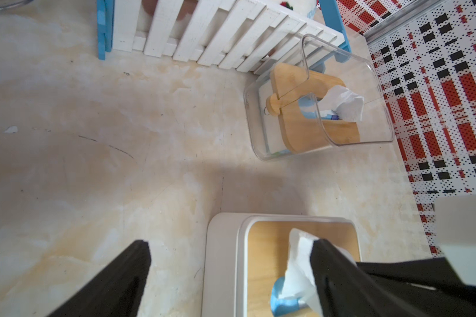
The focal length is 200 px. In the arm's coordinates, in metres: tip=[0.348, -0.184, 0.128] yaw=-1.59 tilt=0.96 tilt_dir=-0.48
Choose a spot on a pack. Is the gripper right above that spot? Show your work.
Pack: at (282, 300)
Where the gripper would land: (163, 235)
Error right in the image ≈ 0.089 m
Error up in the image ≈ -0.047 m
Image right, in the arm's axes = (cos(yaw), sin(yaw)) = (cos(-1.59), sin(-1.59)) = (-0.019, -1.000)
Image up, in the arm's axes = (-sin(yaw), cos(yaw)) = (1.000, -0.019)
Move = error right × image right + error up × image up = 0.089 × (-0.019, -1.000) + (-0.047) × (1.000, -0.019) = (-0.049, -0.088) m
Target = tip + move = (0.348, -0.184) + (-0.049, -0.088) = (0.299, -0.272) m
Distance to move = √((-0.049)² + (-0.088)²) = 0.101 m
Lined up (within 0.02 m)? 0.101 ≥ 0.02, so no
